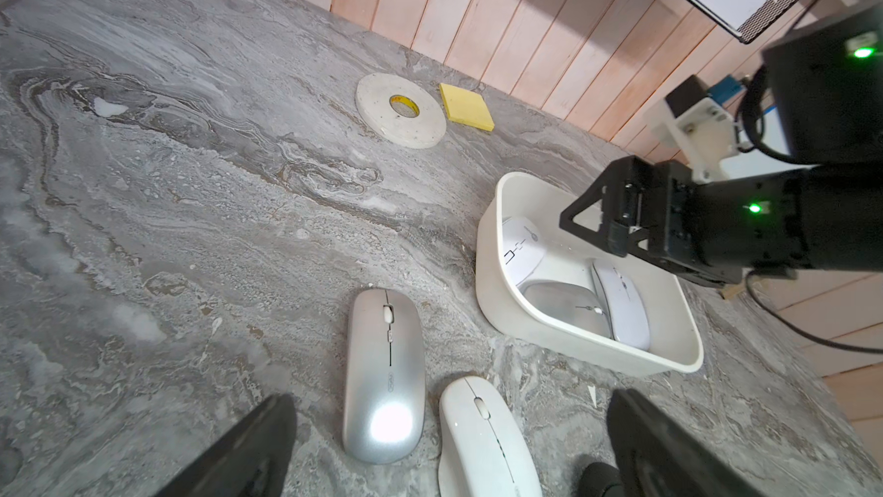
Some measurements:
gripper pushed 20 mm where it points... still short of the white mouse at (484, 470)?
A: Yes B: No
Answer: A
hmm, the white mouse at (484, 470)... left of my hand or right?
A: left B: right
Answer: B
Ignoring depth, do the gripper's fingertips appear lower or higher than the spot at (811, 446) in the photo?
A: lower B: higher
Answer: B
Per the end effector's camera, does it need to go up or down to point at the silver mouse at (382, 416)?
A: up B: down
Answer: B
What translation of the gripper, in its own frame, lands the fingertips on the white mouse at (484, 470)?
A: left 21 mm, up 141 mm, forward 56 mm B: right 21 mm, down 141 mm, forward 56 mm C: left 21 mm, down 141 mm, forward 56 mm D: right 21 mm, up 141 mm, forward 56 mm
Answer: B
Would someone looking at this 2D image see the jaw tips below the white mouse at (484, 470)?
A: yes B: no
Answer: B
